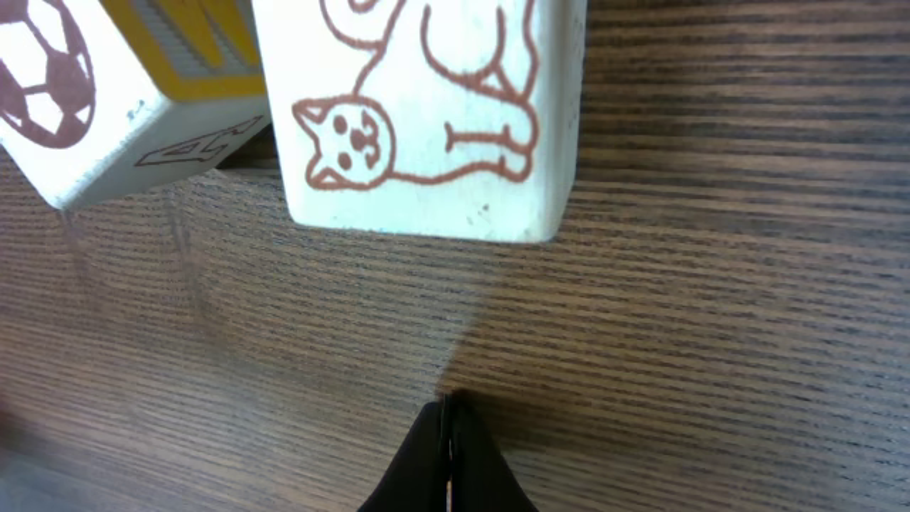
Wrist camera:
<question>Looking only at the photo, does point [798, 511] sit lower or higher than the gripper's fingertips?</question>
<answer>lower</answer>
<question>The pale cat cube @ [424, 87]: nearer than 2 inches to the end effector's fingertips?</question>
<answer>no</answer>
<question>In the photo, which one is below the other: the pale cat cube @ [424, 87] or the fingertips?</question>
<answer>the fingertips</answer>
